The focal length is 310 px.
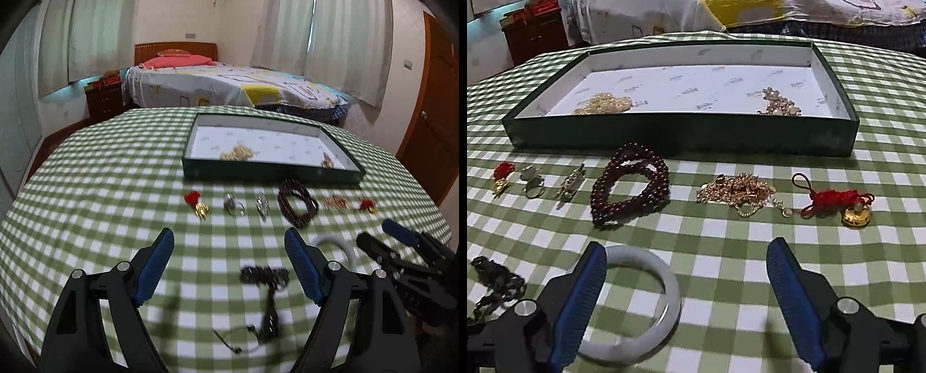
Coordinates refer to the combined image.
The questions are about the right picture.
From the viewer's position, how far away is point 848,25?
75.3cm

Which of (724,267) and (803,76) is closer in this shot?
(724,267)

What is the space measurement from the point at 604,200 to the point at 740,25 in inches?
22.83

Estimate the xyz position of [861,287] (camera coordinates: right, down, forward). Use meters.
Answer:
(0.091, 0.056, 0.145)

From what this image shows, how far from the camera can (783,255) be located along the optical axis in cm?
10.6

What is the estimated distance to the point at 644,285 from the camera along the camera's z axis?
0.16 meters

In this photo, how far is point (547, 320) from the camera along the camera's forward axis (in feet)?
0.23

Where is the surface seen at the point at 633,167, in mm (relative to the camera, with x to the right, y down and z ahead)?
(-49, -15, 234)

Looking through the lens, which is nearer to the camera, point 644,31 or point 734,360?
point 734,360

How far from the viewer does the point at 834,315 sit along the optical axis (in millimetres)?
73

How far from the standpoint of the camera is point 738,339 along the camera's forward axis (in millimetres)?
134

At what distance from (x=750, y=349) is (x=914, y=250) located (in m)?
0.12

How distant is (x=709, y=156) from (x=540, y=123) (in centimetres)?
15.7

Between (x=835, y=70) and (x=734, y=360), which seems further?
(x=835, y=70)

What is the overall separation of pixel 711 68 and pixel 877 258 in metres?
0.32

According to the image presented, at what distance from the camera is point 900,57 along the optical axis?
47.0cm

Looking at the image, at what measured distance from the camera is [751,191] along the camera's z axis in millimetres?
207
